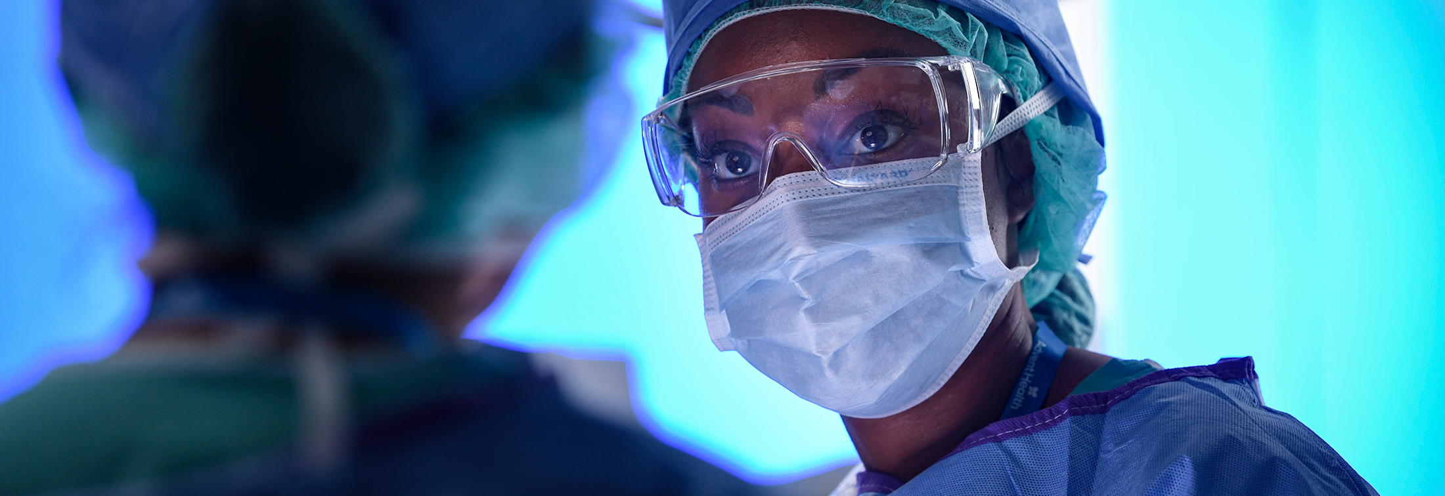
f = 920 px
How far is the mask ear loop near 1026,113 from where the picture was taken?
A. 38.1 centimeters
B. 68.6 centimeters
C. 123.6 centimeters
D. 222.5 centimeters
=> A
